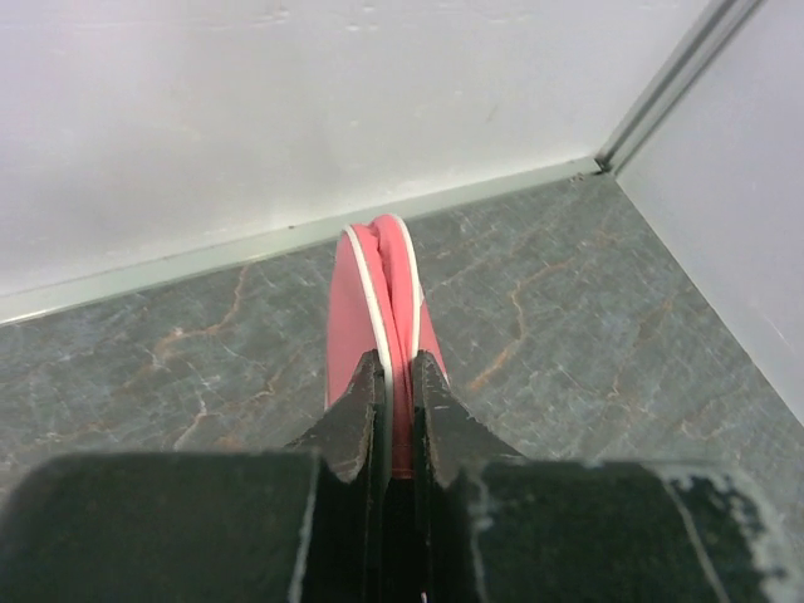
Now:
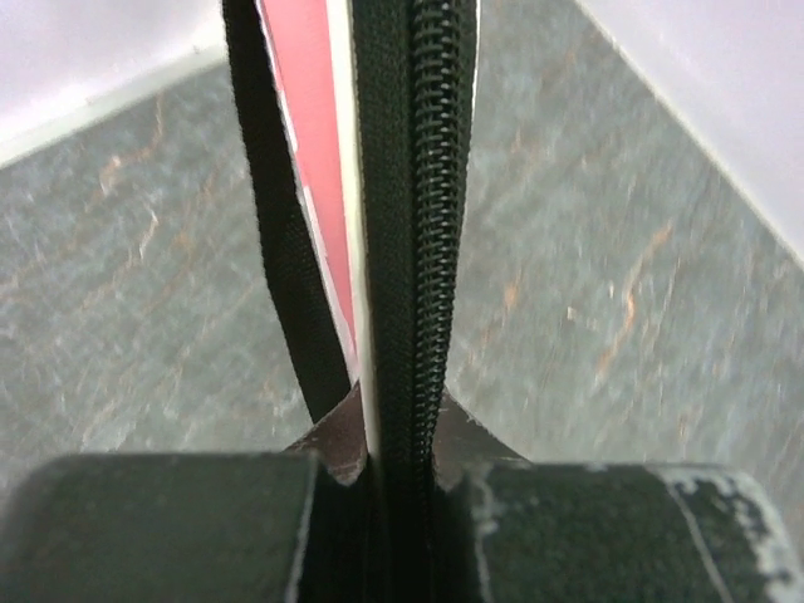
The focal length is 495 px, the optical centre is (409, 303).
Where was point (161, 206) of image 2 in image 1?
[213, 394]
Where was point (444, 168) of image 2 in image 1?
moved
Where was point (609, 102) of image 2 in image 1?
[706, 361]
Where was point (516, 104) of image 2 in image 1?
[613, 347]
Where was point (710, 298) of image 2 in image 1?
out of view
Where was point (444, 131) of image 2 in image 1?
moved
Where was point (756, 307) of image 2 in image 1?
out of view
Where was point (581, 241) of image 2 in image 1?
hidden
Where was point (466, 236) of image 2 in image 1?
hidden
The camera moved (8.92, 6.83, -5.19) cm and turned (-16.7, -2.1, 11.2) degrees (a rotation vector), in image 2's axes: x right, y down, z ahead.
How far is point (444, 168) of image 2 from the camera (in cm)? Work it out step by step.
Same point in image 1: it moved, so can't triangulate
Depth ~ 6.8 cm
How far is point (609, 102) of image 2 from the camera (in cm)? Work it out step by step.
Same point in image 1: (706, 361)
Lens distortion: small
With the camera's turn undone = (706, 361) rotated by (16.7, 2.1, -11.2) degrees = (731, 152)
Shift in x = 731 - 609 = 122 px
Pixels from centre = 731 - 409 = 322 px
Depth = (focal length * move right - pixels from centre * move ahead) / shift = (495 * 8.92 - 322 * (-5.19)) / 122 = (4415.4 - (-1671.18)) / 122 = 6086.58 / 122 = 49.9 cm
